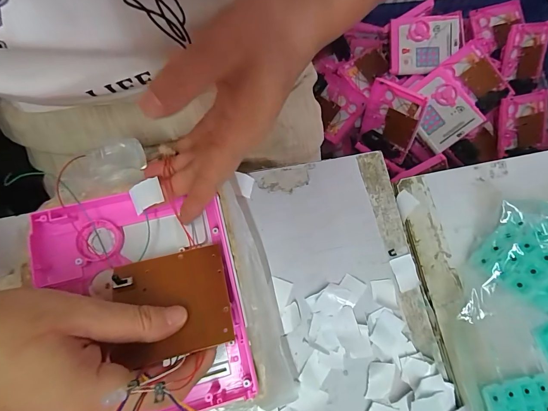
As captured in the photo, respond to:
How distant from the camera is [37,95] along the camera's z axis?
215 mm

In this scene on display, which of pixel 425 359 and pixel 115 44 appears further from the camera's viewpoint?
pixel 425 359

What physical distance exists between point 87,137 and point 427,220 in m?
0.342

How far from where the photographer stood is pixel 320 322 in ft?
0.847

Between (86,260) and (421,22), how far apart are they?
2.718 feet

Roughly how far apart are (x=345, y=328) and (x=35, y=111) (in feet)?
1.209

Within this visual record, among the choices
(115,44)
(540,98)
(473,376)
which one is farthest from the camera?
(540,98)

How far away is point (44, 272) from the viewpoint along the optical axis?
237 mm

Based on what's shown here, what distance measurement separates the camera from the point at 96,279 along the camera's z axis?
244 mm

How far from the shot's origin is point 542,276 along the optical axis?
0.716 ft

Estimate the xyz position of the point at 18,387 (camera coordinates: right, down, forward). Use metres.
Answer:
(-0.108, 0.078, 0.140)

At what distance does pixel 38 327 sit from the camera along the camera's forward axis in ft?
0.502

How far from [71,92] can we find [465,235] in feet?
1.069

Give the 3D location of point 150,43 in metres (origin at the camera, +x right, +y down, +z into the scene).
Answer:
(-0.076, -0.101, 0.205)

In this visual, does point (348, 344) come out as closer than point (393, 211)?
Yes

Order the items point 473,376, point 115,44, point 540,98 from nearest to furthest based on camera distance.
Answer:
point 115,44, point 473,376, point 540,98

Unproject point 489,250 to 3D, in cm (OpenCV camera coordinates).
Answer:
(17.9, 3.8, 24.5)

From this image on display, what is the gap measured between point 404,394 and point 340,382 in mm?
52

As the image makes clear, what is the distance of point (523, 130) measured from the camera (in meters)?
0.710

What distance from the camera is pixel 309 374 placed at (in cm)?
25.1

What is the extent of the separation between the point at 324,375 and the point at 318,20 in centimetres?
26.0

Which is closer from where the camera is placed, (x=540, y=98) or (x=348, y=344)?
(x=348, y=344)

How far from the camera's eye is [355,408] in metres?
0.243
